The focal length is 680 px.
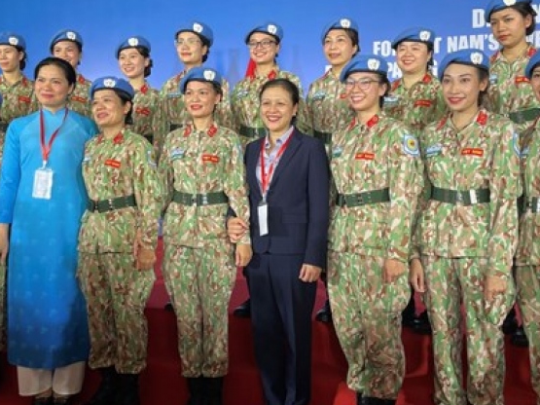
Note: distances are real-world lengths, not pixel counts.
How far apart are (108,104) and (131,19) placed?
13.0 ft

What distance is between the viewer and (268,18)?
261 inches

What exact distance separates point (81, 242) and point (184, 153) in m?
0.69

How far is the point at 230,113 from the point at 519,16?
1.74m

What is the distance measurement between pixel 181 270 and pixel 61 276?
68cm

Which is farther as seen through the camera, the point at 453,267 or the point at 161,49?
the point at 161,49

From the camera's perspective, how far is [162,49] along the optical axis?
6.98 m

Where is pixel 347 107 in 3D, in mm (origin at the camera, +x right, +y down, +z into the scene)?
(448, -549, 3975)

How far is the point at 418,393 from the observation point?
3.18 metres

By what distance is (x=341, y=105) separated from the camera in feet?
13.1

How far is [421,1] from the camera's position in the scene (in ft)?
20.3

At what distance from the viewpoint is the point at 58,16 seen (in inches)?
287

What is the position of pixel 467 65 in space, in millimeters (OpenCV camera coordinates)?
(844, -586, 2969)

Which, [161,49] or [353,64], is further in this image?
[161,49]

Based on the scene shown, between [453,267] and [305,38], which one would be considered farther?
[305,38]

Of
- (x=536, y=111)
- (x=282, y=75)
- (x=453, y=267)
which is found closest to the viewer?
(x=453, y=267)

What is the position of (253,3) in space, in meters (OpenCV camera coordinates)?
(-0.16, -1.94, 6.64)

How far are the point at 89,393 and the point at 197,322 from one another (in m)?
0.88

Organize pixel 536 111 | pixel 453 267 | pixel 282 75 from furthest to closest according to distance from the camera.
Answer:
pixel 282 75, pixel 536 111, pixel 453 267

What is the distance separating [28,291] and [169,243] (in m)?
0.79

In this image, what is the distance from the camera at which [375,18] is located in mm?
6322

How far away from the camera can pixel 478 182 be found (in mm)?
2860

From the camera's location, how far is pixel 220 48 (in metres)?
6.77
